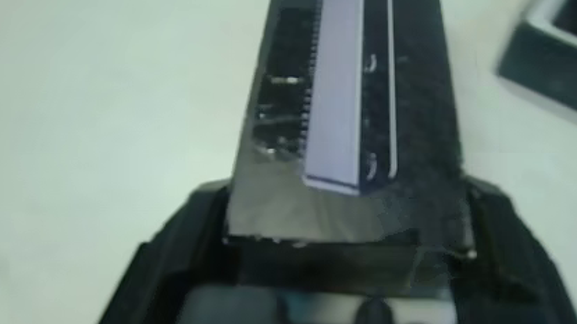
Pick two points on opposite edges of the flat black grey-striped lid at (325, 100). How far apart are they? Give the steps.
Actual size ≈ 5.2 cm
Edge pixels: (250, 96), (455, 109)
Size in pixels = sqrt((455 - 250)^2 + (109 - 96)^2) = 205 px
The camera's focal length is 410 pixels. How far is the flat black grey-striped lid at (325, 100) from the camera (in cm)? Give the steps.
Distance from the camera = focal length * actual size / size in pixels = 410 * 5.2 / 205 = 10.4 cm
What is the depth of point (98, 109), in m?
0.141
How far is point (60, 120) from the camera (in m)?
0.138
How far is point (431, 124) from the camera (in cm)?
10.1
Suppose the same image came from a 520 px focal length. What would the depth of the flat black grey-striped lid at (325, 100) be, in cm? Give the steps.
Distance from the camera = focal length * actual size / size in pixels = 520 * 5.2 / 205 = 13.2 cm
